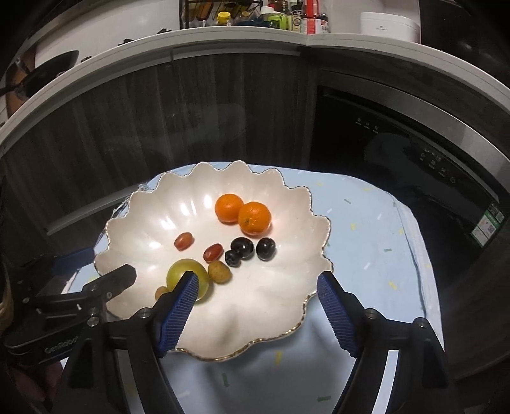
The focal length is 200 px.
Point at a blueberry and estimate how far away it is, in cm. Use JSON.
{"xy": [241, 245], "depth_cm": 24.2}
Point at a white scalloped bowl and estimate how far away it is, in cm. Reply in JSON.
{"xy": [261, 305], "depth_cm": 20.3}
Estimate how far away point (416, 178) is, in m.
0.320
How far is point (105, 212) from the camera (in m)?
0.476
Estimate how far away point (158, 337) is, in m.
0.062
